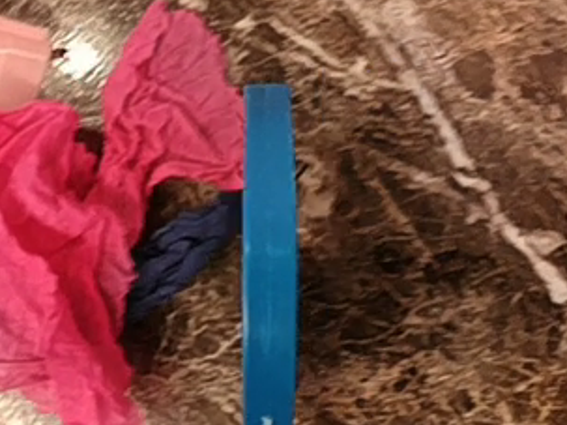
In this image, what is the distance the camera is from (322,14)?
204mm

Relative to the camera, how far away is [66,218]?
0.568 feet

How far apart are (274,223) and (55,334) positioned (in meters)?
0.10

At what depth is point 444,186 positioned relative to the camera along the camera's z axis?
20.0 cm

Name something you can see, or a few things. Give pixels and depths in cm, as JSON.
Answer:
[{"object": "brush", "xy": [268, 328], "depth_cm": 8.8}]

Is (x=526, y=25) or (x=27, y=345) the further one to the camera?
(x=526, y=25)

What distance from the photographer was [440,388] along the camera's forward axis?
19.5 cm

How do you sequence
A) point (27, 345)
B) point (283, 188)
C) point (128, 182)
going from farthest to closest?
1. point (128, 182)
2. point (27, 345)
3. point (283, 188)

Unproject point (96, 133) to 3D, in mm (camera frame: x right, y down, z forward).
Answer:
(-60, -25, 200)

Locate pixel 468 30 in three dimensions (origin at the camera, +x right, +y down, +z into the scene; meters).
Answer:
(0.062, -0.061, 0.204)

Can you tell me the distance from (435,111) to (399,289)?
0.190 ft

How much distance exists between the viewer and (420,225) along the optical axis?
19.9 centimetres

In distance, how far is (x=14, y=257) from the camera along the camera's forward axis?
0.16 m

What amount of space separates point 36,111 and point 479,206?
0.462ft

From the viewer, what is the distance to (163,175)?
19.2 centimetres

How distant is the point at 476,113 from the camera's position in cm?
20.2

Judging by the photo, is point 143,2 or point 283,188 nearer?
point 283,188

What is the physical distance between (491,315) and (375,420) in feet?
0.16
